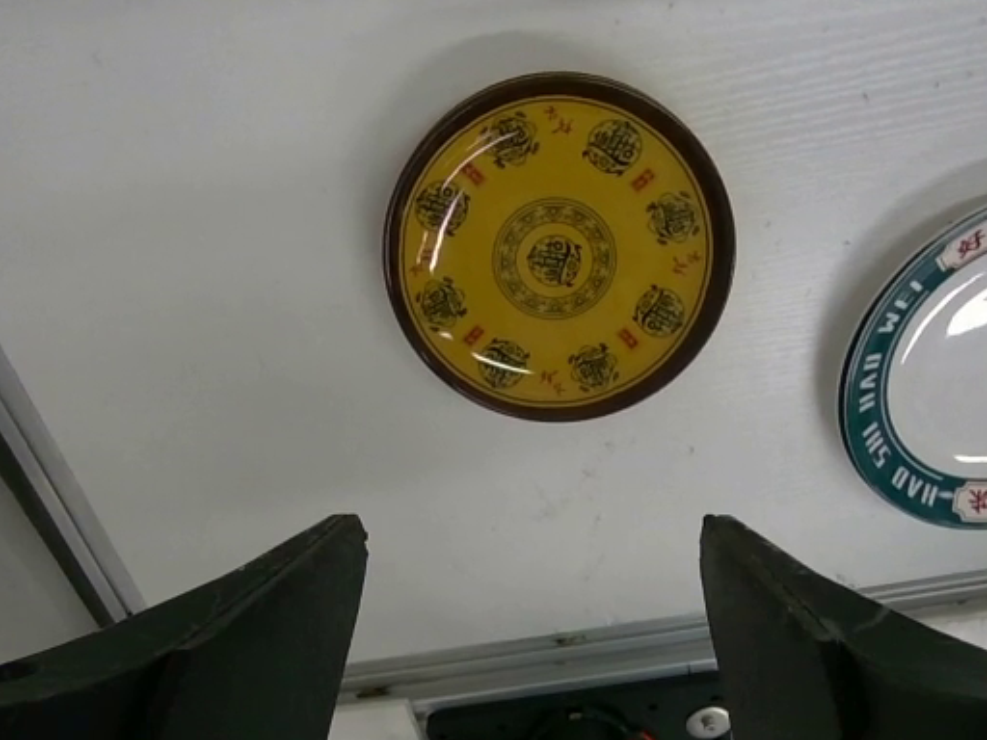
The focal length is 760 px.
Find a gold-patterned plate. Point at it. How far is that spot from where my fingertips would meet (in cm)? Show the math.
Where the fingertips would meet: at (527, 530), depth ~ 14.9 cm
Gold-patterned plate: at (561, 230), depth ~ 32.9 cm
Ahead = object depth - fingertip depth = 32.9 - 14.9 = 18.0 cm
Right of the fingertips ~ 0.8 cm
Down from the fingertips ~ -11.2 cm
Straight-line distance = sqrt(ahead**2 + right**2 + down**2) = sqrt(18.0**2 + 0.8**2 + (-11.2)**2) = 21.2 cm
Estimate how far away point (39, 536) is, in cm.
46.6
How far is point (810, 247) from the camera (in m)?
0.35
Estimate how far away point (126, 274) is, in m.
0.35
